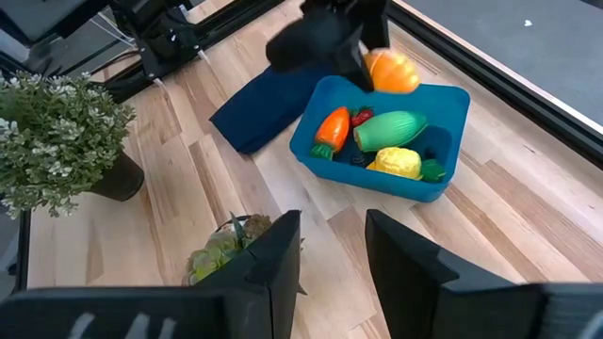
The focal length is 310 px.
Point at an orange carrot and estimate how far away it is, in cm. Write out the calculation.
Position in the image: (332, 127)
Endpoints: (320, 127), (345, 139)
Size in the image = √((345 - 320)² + (139 - 127)²) = 28 px
True size ≈ 3.8 cm
Depth = focal length · true size / size in the image = 310 · 3.8 / 28 = 42.1 cm
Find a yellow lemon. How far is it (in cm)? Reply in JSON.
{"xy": [396, 163], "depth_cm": 34.1}
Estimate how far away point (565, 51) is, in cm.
139.1
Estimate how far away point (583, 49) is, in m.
1.371
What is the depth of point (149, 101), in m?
0.613
